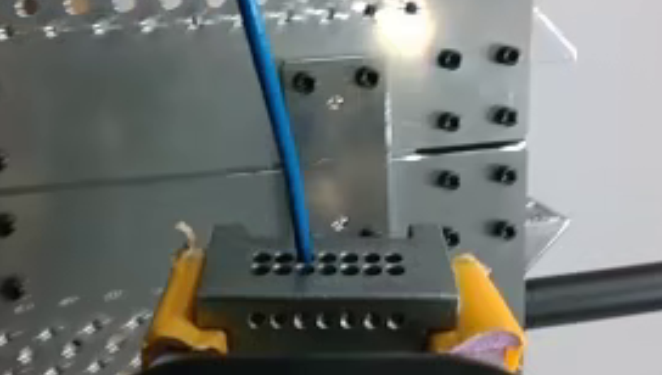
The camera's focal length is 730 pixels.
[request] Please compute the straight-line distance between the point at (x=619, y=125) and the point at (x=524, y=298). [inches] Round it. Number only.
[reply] 5
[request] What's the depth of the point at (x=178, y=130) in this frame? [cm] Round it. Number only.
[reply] 34
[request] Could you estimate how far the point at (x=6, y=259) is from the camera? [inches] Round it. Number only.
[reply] 13
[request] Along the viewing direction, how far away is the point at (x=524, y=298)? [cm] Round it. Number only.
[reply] 44
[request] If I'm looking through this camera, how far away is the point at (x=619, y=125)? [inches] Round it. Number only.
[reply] 17
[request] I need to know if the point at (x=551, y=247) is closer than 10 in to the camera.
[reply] No
